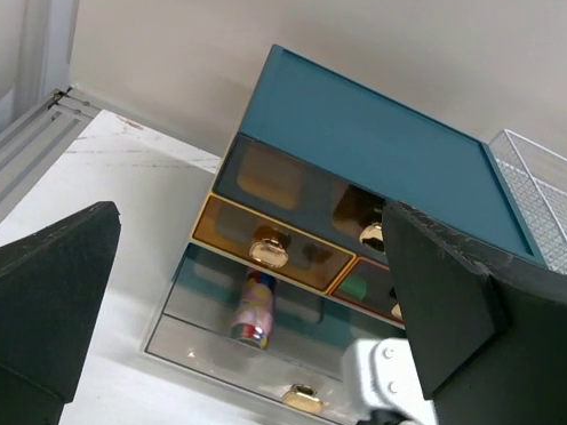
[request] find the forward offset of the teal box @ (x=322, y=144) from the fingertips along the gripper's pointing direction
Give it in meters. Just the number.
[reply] 0.204
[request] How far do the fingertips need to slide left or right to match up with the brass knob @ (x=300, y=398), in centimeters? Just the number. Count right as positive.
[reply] 4.1
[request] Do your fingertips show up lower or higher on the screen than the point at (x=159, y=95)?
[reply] Lower
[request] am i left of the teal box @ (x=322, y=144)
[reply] Yes
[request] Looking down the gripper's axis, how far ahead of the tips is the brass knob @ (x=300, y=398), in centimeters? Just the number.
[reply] 1.1
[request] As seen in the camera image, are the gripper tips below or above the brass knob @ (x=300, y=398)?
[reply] Above
